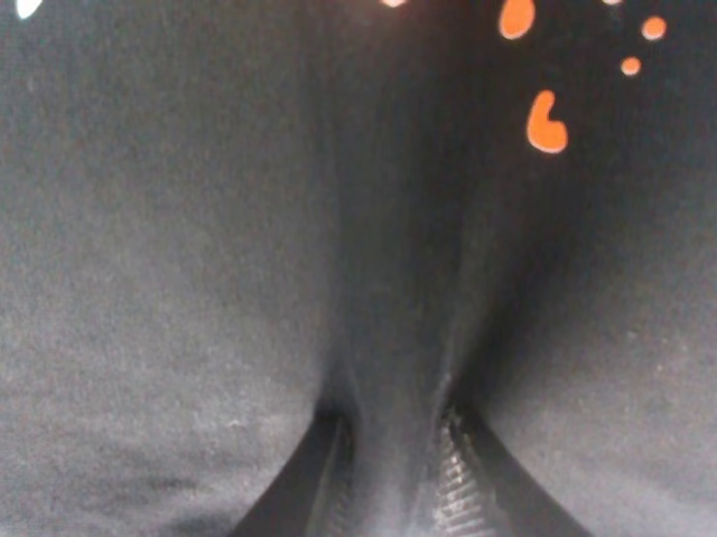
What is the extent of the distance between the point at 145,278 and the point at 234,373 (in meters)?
0.02

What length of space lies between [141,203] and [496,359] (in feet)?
0.22

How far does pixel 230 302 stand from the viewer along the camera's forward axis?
120 millimetres

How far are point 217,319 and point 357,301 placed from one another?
25 mm

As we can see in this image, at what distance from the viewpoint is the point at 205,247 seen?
115 millimetres

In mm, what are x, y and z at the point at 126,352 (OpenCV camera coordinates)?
(-42, 16, 125)

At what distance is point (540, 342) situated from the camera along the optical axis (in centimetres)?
12.1

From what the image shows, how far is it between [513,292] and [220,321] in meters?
0.05

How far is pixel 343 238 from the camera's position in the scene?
11.3 centimetres

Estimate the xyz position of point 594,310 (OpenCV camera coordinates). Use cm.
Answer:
(4.1, 0.8, 11.8)

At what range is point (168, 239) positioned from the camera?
114 millimetres

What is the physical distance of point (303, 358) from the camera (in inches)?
4.87

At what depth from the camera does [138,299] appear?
12.0 centimetres

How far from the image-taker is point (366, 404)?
125mm

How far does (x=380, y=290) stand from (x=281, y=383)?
27 millimetres

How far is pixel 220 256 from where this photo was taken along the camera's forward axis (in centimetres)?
11.6

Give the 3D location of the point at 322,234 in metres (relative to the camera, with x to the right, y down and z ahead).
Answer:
(-0.006, -0.005, 0.113)
